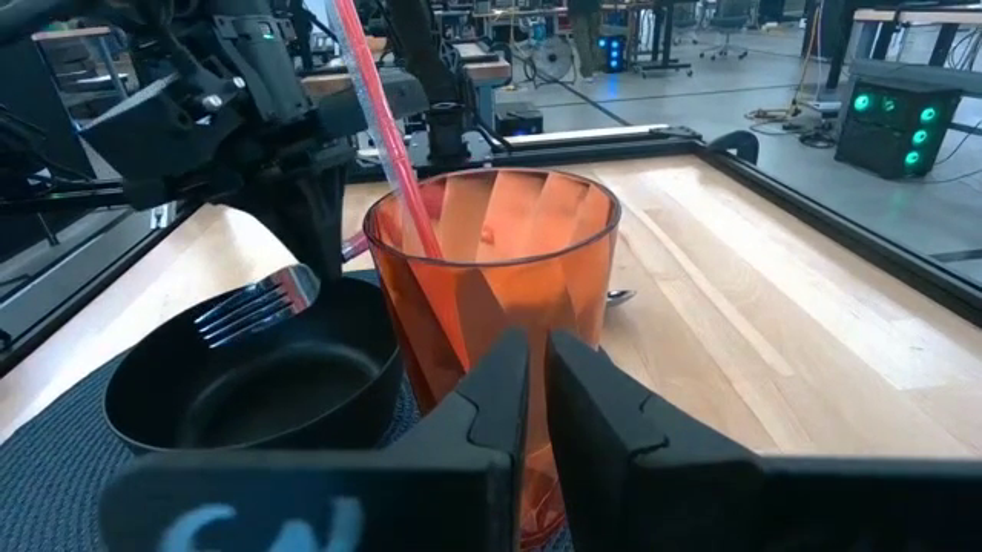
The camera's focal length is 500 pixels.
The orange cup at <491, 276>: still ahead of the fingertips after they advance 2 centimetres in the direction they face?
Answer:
Yes.
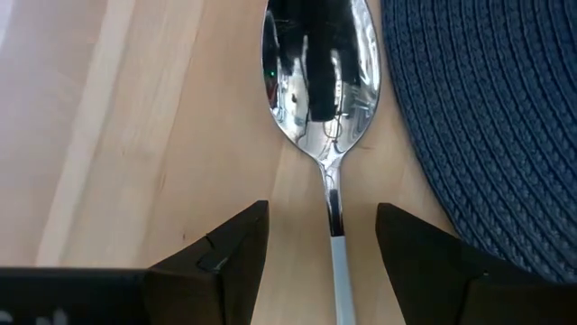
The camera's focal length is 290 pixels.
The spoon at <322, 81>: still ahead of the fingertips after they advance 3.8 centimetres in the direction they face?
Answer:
No.
